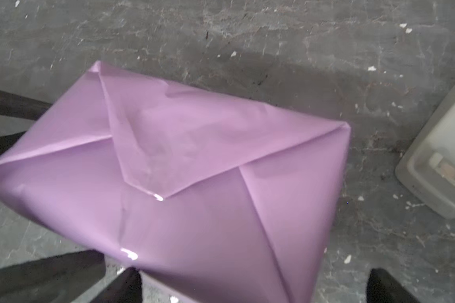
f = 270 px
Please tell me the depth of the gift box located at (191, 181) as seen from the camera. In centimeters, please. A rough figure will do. About 10 cm.
